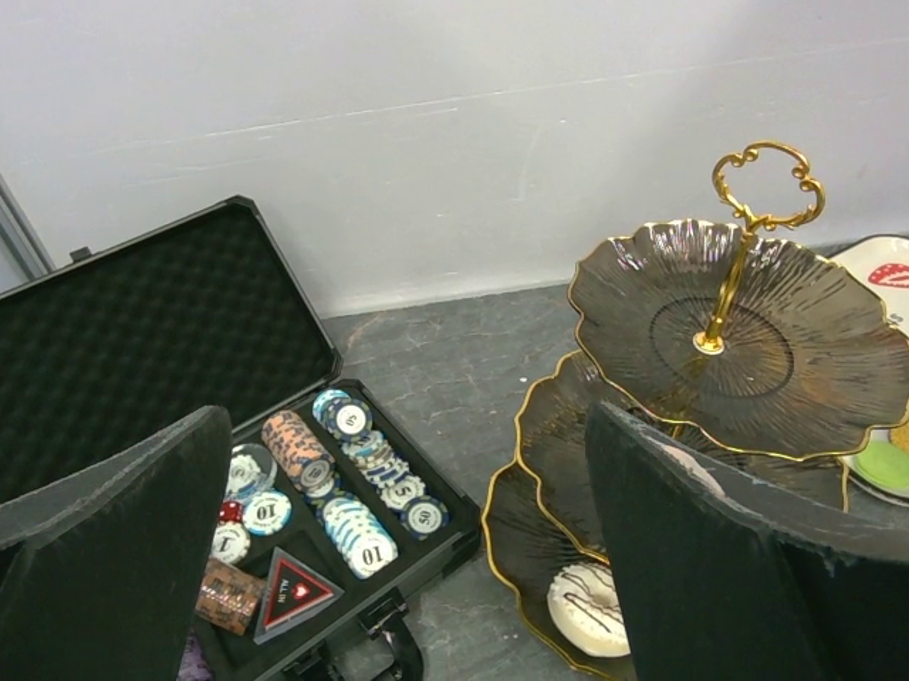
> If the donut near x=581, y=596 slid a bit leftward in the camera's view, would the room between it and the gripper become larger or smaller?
smaller
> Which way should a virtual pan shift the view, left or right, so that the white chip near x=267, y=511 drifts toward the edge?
right
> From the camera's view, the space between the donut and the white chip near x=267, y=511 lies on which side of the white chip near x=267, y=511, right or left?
right
